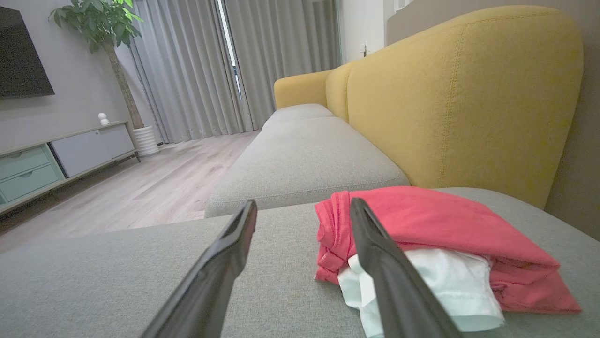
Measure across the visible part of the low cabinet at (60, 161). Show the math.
True size ≈ 35.0 cm
Endpoints: (51, 140), (69, 181)
Size in the image = √((69 - 51)² + (181 - 140)²) = 45 px
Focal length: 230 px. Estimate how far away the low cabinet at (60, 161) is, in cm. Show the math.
Distance from the camera = focal length × true size / size in the image = 230 × 35.0 / 45 = 178.9 cm
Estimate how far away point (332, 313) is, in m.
0.21
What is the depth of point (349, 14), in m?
2.35
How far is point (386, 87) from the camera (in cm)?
77.4
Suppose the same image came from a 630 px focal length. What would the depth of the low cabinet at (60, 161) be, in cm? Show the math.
Distance from the camera = focal length × true size / size in the image = 630 × 35.0 / 45 = 490.0 cm
